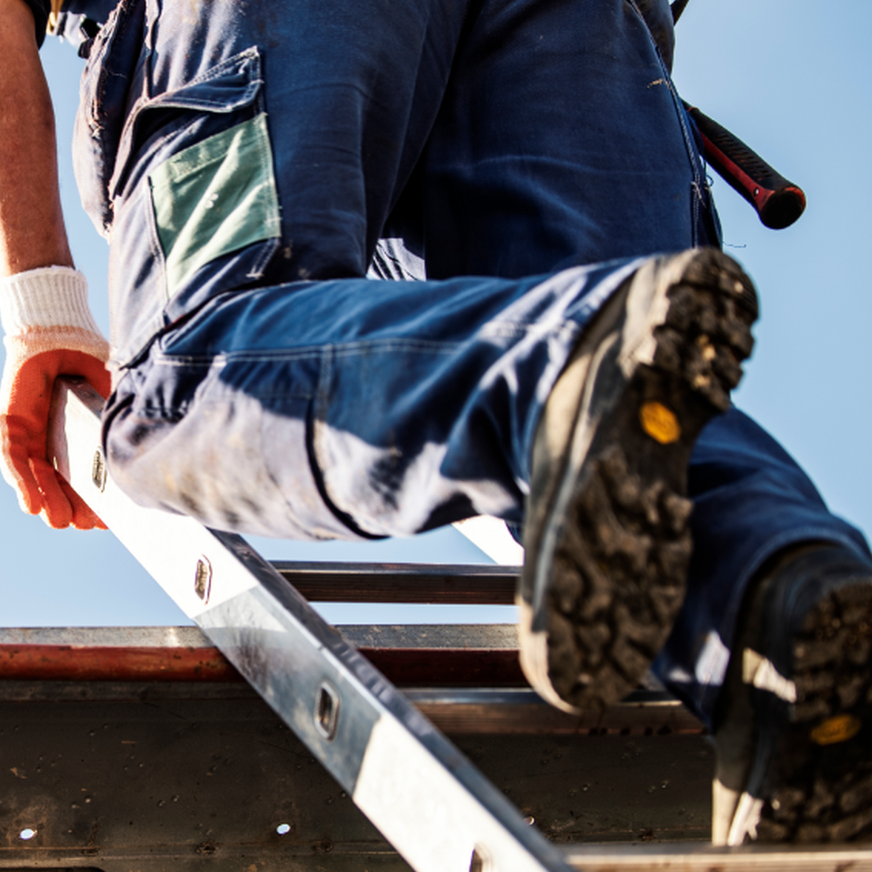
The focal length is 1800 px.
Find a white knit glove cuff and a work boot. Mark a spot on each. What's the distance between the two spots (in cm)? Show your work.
White knit glove cuff: pixel (45, 302), depth ~ 164.1 cm
Work boot: pixel (625, 475), depth ~ 98.6 cm
Gap across the image ~ 39.3 cm
Depth gap = 164.1 - 98.6 = 65.5 cm
Total distance = sqrt(gap across the image**2 + depth gap**2) = sqrt(39.3**2 + 65.5**2) = 76.4 cm
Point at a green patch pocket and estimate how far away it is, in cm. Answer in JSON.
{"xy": [216, 199], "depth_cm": 128.3}
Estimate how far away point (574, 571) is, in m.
0.992
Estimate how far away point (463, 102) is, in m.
1.436
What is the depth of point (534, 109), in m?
1.410
